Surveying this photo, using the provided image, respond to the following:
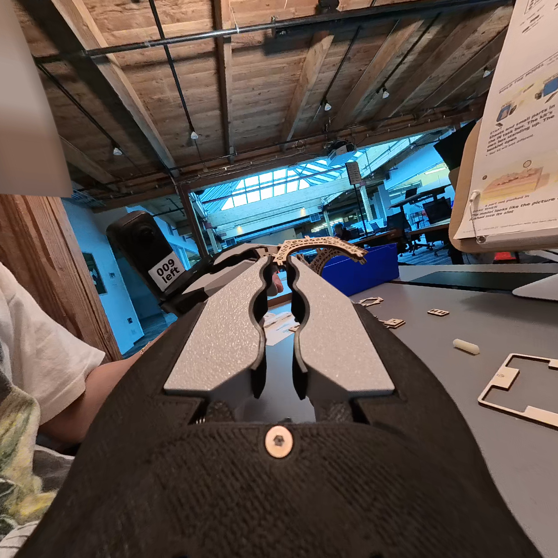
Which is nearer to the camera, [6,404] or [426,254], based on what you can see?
[6,404]

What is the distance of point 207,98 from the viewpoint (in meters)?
3.482

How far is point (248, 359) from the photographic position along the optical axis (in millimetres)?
72

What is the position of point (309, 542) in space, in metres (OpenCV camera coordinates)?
(0.005, 0.042, 0.038)

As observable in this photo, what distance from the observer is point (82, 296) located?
2.504 feet

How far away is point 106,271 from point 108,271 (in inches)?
2.57

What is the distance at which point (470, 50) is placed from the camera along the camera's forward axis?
4192mm

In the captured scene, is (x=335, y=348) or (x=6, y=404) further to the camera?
(x=6, y=404)

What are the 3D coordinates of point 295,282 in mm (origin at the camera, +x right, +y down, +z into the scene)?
(8, 1, 107)

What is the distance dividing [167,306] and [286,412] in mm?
169

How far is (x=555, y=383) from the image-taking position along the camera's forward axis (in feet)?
0.633

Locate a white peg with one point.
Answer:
[466, 346]

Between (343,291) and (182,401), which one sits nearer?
(182,401)

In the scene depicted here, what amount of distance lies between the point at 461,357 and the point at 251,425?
11.84 inches

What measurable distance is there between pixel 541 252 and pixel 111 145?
5.123m

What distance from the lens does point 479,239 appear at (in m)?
0.335

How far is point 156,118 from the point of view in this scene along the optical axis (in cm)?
355.7

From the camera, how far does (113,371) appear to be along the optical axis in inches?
13.93
